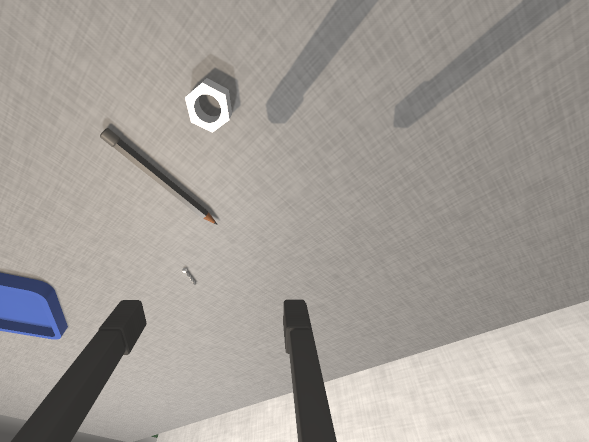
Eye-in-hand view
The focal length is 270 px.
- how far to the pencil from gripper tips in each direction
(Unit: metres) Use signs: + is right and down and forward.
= -0.062, -0.042, 0.113
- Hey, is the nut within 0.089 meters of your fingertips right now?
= no
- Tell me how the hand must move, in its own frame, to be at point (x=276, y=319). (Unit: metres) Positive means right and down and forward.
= 0.037, 0.160, 0.181
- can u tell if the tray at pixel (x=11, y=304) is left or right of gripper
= left
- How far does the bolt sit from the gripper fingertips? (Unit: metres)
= 0.184
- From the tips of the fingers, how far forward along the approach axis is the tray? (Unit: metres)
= 0.186
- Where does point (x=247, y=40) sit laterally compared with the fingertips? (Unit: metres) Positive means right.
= 0.013
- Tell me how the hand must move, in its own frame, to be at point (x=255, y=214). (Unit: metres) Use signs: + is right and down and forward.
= 0.014, -0.002, 0.131
